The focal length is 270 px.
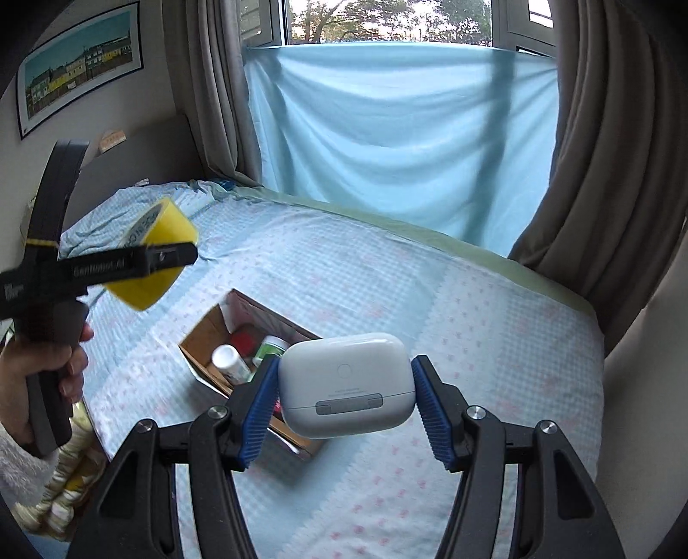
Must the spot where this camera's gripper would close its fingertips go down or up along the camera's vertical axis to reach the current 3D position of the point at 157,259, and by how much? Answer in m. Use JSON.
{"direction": "up", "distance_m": 0.061}

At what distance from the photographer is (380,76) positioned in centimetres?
68.0

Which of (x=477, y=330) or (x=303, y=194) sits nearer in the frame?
(x=477, y=330)

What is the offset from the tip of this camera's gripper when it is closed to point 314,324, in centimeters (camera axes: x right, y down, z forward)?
(-6.7, 3.0, 44.6)

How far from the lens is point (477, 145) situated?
689 mm

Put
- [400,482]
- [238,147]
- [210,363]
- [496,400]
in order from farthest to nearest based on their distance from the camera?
[238,147]
[210,363]
[496,400]
[400,482]

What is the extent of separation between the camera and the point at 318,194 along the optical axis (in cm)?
121.6

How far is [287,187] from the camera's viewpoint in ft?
4.272

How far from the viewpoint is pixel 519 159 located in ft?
2.074

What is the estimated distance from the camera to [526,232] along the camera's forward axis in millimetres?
637

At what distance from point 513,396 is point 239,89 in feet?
4.717

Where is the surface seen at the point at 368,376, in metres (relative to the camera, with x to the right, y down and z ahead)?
(0.010, 0.033, 0.102)

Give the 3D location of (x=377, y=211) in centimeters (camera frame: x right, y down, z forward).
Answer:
(14.3, -35.9, 109.3)

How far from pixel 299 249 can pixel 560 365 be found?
75.9 cm

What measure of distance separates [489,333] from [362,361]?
1.717ft

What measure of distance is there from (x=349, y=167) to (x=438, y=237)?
517 mm

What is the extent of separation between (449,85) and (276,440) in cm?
104.8

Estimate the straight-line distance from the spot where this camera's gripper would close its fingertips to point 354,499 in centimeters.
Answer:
35.8

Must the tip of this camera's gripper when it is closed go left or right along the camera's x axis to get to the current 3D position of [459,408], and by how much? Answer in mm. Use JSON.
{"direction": "right", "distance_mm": 37}

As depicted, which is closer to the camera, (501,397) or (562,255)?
(501,397)

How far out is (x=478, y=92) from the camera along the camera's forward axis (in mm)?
557

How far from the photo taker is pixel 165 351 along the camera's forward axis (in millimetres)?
535

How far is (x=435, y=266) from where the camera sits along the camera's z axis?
66.7cm

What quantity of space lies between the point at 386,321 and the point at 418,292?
116mm

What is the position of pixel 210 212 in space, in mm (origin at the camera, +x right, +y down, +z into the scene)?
(-571, -351, 980)

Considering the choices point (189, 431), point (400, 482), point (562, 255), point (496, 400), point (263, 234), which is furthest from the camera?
point (263, 234)

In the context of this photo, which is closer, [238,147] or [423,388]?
[423,388]
